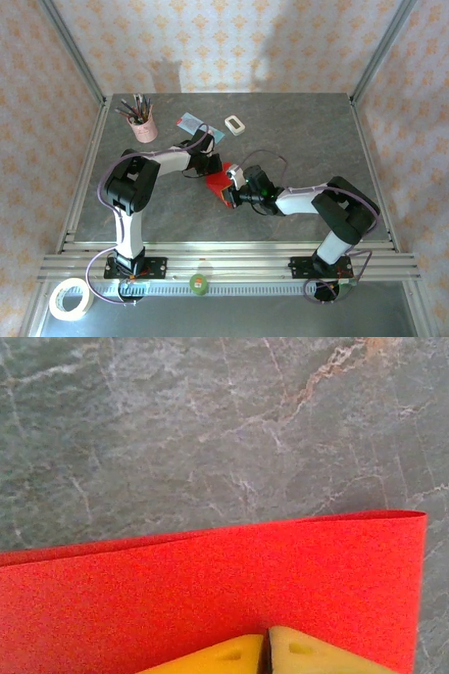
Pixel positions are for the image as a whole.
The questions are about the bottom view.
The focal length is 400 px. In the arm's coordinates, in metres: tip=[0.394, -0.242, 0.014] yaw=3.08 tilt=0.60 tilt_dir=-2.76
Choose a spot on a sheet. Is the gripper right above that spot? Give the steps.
Sheet: pixel (189, 581)
Where the gripper would land: (261, 649)
Offset right in the image ≈ -0.017 m
Offset up in the image ≈ 0.022 m
Image right, in the arm's axes = (cos(yaw), sin(yaw)) = (cos(3.08), sin(3.08)) = (-0.998, 0.062)
Image up, in the arm's axes = (-sin(yaw), cos(yaw)) = (-0.062, -0.998)
Move = offset right × image right + offset up × image up = -0.017 × (-0.998, 0.062) + 0.022 × (-0.062, -0.998) = (0.016, -0.023) m
Target = tip + move = (0.394, -0.242) + (0.016, -0.023) = (0.410, -0.265) m
Length of the move = √(0.016² + (-0.023)²) = 0.028 m
Lined up (within 0.02 m)? 0.028 ≥ 0.02, so no
